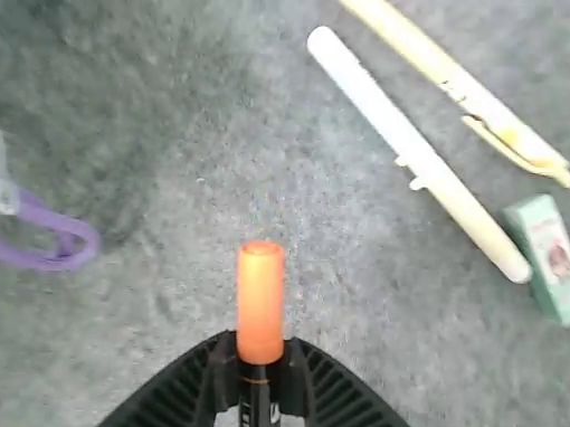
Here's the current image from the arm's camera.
The longest visible dimension of the orange-capped pen is 0.031 meters.
The span of the orange-capped pen from edge to edge is 0.011 meters.
